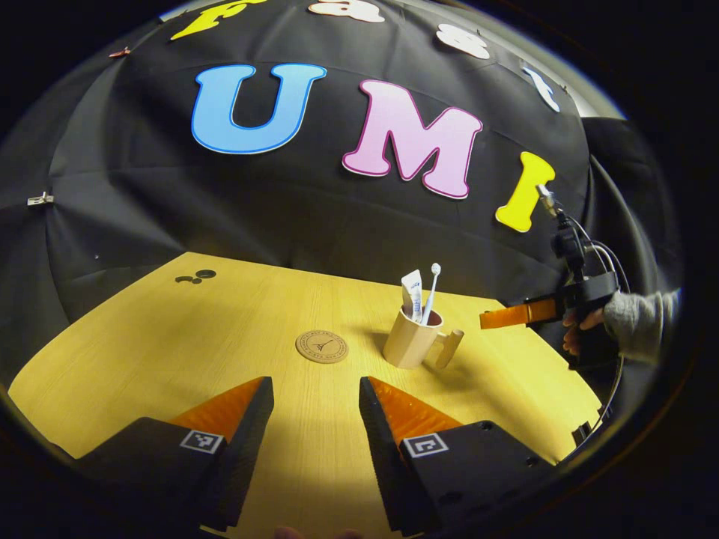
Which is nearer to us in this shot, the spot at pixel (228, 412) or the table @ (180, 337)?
The spot at pixel (228, 412).
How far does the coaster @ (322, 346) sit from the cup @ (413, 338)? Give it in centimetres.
~14.5 cm
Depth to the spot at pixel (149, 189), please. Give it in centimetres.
It's roughly 42.3 cm from the lens.
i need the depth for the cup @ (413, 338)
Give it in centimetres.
The camera is 34.1 cm from the cup @ (413, 338).
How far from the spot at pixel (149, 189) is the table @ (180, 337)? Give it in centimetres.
approx 48.9 cm
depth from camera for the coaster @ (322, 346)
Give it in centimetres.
It's about 36.8 cm away.
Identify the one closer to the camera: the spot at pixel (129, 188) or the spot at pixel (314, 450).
The spot at pixel (314, 450) is nearer.
